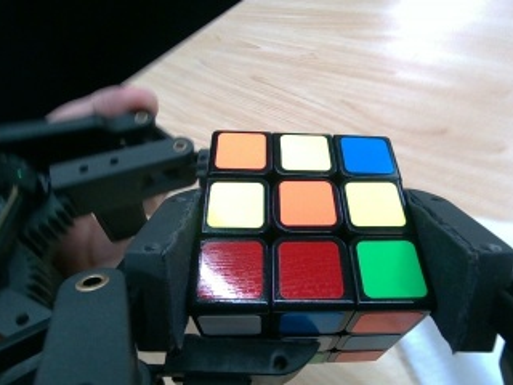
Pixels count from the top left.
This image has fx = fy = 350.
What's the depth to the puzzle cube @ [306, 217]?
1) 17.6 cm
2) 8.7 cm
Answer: 2
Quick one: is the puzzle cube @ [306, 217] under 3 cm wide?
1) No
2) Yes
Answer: 1
